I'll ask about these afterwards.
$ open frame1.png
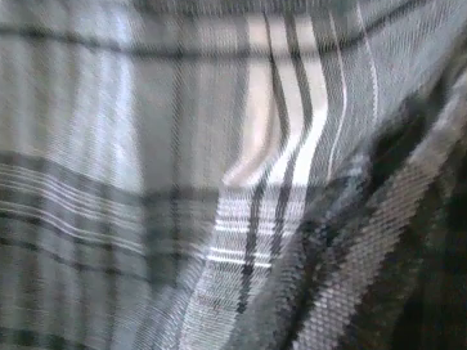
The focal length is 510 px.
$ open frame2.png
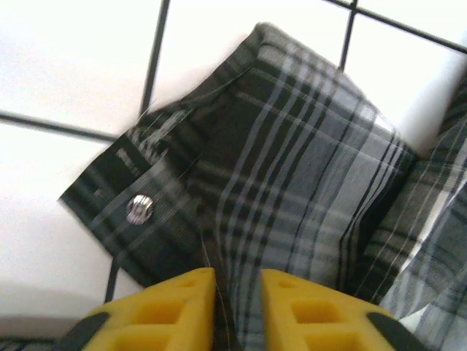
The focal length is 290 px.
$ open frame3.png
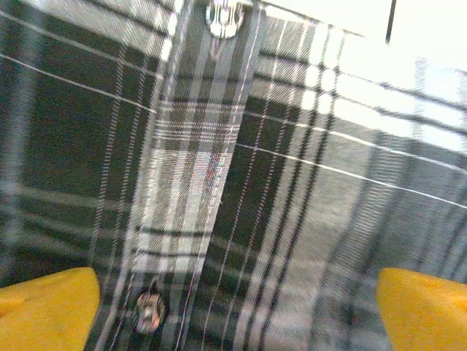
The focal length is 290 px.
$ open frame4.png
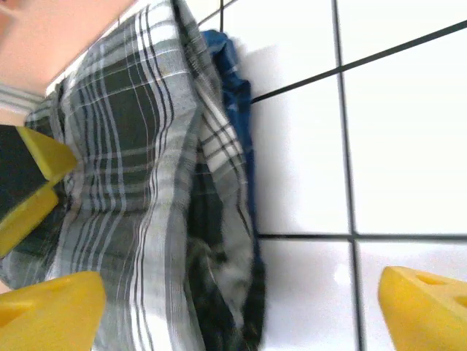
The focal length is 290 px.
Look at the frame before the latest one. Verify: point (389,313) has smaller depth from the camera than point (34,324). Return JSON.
{"answer": false}
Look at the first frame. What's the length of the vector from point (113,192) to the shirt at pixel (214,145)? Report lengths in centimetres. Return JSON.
{"answer_cm": 2.6}
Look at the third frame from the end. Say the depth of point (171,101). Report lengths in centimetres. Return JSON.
{"answer_cm": 14.2}
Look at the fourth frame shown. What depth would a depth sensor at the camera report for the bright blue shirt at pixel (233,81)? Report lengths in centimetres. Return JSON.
{"answer_cm": 21.4}
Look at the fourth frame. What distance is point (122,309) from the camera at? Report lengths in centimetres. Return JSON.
{"answer_cm": 13.9}
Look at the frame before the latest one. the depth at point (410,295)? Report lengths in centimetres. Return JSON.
{"answer_cm": 7.7}
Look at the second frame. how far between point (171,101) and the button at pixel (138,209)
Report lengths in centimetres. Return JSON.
{"answer_cm": 5.5}
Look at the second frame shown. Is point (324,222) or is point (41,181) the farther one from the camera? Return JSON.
{"answer": "point (324,222)"}
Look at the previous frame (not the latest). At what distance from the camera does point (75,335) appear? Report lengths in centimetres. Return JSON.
{"answer_cm": 8.2}
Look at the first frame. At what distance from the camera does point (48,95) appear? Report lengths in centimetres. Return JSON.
{"answer_cm": 12.2}
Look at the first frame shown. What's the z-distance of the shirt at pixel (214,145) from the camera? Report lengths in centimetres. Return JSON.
{"answer_cm": 11.1}
